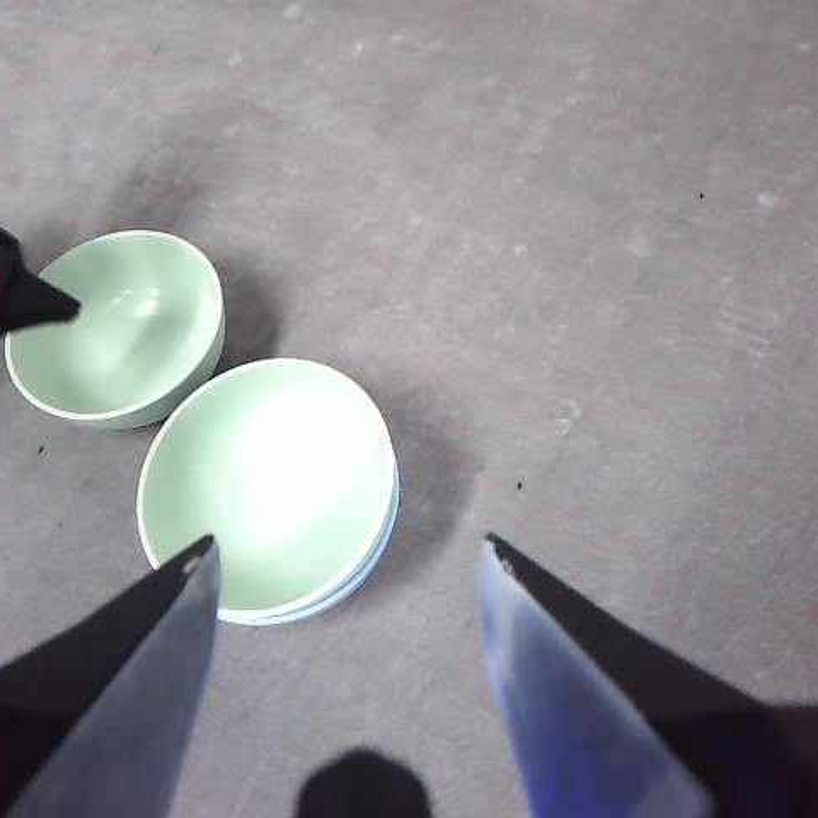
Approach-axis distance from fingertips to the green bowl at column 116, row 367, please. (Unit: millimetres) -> 368
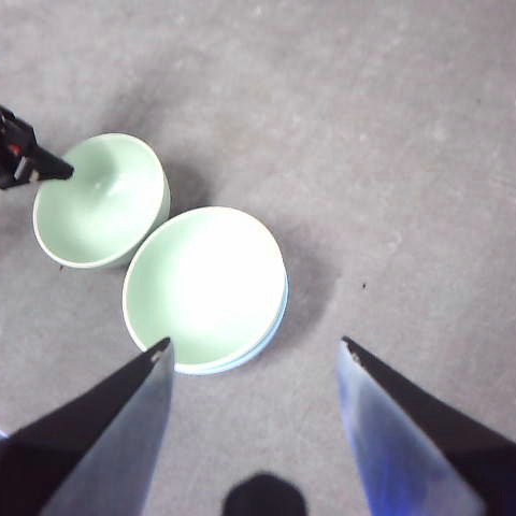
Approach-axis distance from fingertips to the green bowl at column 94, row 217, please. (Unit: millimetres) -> 363
